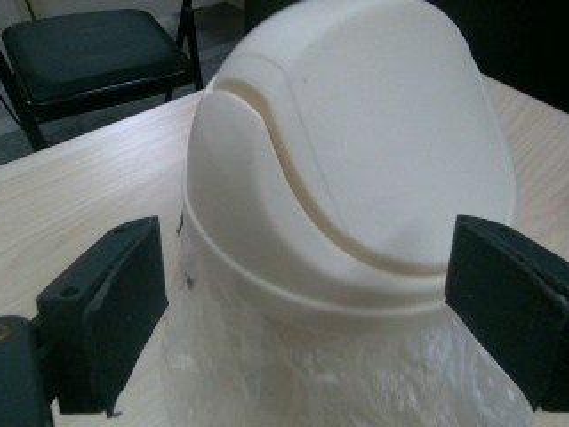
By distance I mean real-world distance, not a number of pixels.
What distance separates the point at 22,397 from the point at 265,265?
81 millimetres

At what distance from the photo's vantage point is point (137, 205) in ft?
1.044

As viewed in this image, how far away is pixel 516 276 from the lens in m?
0.076

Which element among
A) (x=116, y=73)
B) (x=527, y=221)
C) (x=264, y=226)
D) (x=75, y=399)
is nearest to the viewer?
(x=75, y=399)

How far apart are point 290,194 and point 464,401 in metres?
0.203

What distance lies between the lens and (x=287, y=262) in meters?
0.119

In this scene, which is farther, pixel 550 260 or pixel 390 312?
pixel 390 312

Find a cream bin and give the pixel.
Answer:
(354, 152)

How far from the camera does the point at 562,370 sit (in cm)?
6.7

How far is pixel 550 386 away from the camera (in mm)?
68

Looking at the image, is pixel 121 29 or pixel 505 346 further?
pixel 121 29

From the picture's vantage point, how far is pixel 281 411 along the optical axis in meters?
0.226

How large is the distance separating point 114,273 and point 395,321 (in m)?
0.089

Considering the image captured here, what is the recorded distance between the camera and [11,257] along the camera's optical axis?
0.898 feet

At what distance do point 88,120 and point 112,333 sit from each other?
57.13 inches

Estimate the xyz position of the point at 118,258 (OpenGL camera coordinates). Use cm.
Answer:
(-3.3, -0.9, -7.6)

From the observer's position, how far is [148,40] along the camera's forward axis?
98.7 cm

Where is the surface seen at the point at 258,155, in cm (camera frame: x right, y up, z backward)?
(-0.8, 1.7, -11.5)
